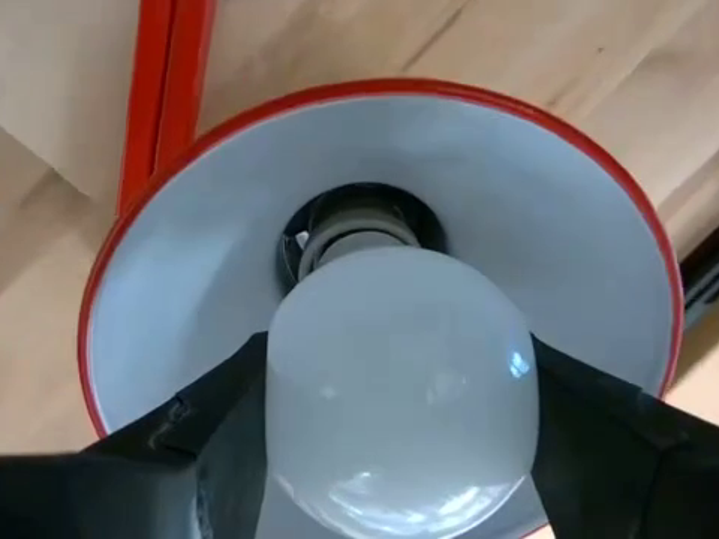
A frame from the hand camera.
> am i right that the white lightbulb at pixel 396,373 is further from camera than the dark socket at pixel 364,225
[A] Yes [B] No
[B] No
> Depth-wise, pixel 300,57 or pixel 575,41: which comes first?
[A] pixel 575,41 [B] pixel 300,57
[B] pixel 300,57
> What is the range offset of pixel 471,39 behind pixel 279,413?
[A] 7.1 centimetres [B] 24.0 centimetres [C] 13.0 centimetres
[C] 13.0 centimetres
